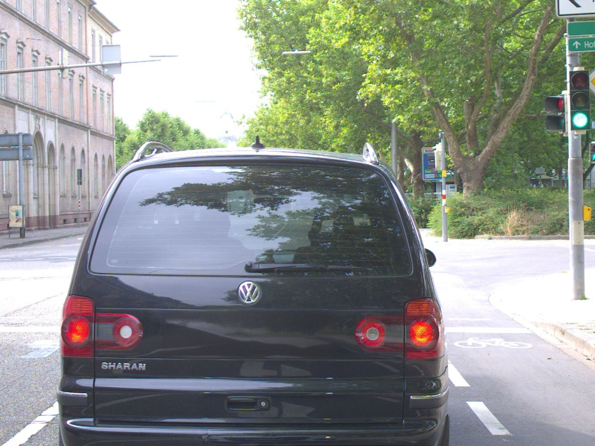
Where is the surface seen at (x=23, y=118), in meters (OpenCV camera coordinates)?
(-12.27, -4.67, 57.26)

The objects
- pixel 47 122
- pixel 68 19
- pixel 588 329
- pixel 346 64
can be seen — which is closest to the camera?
pixel 588 329

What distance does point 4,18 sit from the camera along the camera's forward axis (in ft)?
177

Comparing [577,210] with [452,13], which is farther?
[452,13]

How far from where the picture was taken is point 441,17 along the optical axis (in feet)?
161

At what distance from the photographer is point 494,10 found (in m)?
36.9

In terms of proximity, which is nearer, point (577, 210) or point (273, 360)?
point (273, 360)

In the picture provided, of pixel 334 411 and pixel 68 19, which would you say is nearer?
pixel 334 411

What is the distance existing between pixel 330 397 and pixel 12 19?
173ft

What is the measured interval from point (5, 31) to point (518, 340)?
43990 millimetres

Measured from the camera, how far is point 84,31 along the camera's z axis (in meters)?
73.0

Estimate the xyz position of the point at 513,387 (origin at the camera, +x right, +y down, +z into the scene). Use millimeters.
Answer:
(1750, 1325, 10332)

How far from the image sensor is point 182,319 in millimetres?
5263

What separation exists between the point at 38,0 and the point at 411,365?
58.0 metres

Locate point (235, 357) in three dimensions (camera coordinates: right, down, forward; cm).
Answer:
(-25, 53, 511)

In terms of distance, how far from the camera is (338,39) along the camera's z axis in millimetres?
56224

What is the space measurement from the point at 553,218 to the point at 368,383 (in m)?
35.3

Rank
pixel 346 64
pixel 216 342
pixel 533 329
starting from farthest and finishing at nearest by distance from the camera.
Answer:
pixel 346 64
pixel 533 329
pixel 216 342

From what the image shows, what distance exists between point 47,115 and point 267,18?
11.7 metres

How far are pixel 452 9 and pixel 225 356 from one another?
4089 centimetres

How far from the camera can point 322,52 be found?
6074 cm

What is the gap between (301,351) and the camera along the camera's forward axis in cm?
517

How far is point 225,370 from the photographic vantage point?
16.9ft
